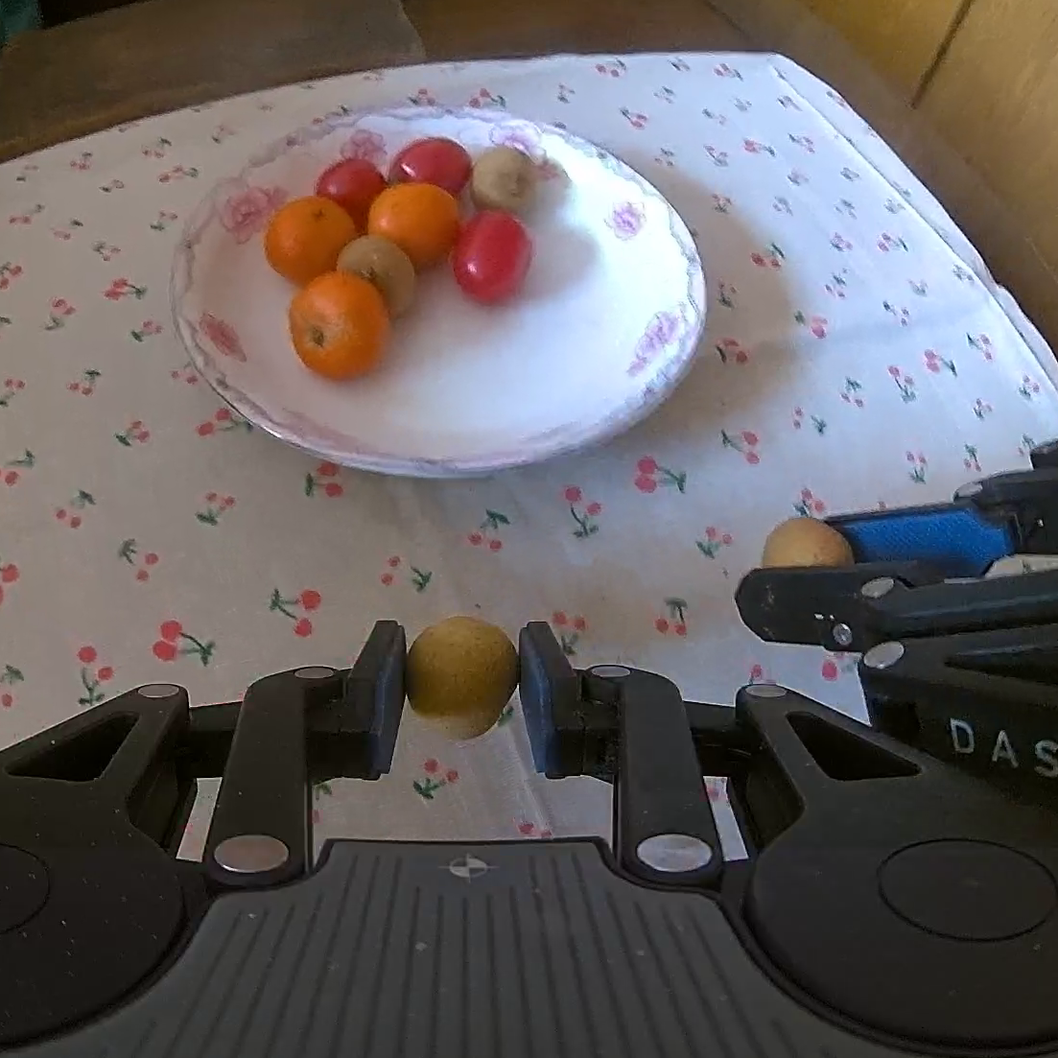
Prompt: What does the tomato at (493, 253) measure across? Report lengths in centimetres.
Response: 2.7 cm

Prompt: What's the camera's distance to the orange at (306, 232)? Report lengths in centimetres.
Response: 23.7 cm

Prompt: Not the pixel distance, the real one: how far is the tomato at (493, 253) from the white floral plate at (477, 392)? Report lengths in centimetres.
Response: 5.1 cm

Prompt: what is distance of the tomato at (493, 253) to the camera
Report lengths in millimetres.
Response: 244 mm

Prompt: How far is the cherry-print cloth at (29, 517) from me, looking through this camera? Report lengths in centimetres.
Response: 20.7 cm

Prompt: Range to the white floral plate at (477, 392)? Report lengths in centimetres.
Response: 23.9 cm

